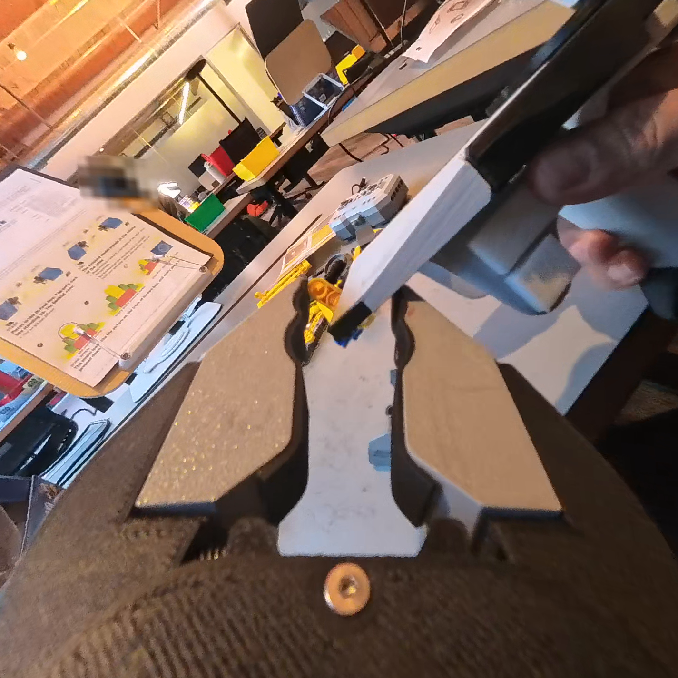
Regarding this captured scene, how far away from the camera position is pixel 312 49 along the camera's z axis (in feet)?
5.884

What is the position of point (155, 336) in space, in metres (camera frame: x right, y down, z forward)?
(-0.287, -0.007, 0.613)

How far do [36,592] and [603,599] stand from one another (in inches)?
3.06

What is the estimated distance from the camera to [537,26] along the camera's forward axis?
1.081 ft

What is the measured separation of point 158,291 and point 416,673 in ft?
2.266

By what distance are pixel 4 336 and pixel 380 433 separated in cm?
60.5

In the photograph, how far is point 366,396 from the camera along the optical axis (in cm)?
26.6

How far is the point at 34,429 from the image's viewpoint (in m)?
2.027

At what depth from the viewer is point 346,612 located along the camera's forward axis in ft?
0.168

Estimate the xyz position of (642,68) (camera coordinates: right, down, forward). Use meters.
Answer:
(0.094, -0.084, 0.111)

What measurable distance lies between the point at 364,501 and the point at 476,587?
16.6 cm

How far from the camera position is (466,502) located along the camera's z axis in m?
0.065

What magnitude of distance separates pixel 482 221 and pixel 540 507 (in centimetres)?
8.5

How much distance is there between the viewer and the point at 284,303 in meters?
0.117

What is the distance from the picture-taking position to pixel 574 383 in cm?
17.0

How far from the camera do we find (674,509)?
215 mm

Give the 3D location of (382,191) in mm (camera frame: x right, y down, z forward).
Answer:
(51, -170, 425)
